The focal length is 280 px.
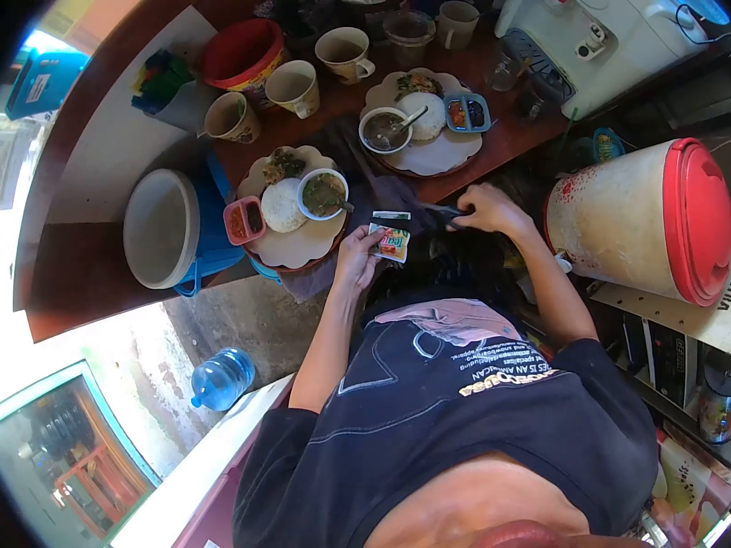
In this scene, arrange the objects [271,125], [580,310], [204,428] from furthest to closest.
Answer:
1. [204,428]
2. [271,125]
3. [580,310]

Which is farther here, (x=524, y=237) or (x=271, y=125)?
(x=271, y=125)

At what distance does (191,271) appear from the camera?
0.613 meters

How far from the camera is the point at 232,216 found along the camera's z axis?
0.516 meters

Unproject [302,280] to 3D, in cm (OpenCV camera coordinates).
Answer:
(-12.5, 1.3, 55.0)

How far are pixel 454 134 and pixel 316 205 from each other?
0.295 m

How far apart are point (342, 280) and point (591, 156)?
0.605 meters

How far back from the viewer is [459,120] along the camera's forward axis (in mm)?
459

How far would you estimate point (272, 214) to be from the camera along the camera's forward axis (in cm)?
49.6

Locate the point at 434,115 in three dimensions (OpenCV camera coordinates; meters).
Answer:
(0.120, -0.291, 0.443)

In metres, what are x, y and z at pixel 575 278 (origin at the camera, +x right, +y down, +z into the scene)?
(0.538, 0.009, 0.577)

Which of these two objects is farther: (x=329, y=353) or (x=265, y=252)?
(x=265, y=252)

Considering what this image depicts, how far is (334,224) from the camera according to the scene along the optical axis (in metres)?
0.516

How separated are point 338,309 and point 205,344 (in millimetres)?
1540

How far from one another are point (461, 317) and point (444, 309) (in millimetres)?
27

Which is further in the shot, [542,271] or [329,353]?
[329,353]

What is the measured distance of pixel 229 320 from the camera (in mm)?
1547

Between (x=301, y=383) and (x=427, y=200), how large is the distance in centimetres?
38.1

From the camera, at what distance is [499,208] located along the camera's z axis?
1.173 feet

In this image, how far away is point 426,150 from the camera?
1.593 ft

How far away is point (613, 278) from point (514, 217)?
0.824 ft

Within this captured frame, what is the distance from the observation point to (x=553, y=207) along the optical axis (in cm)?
47.4

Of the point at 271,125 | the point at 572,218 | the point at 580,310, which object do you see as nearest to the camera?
the point at 580,310
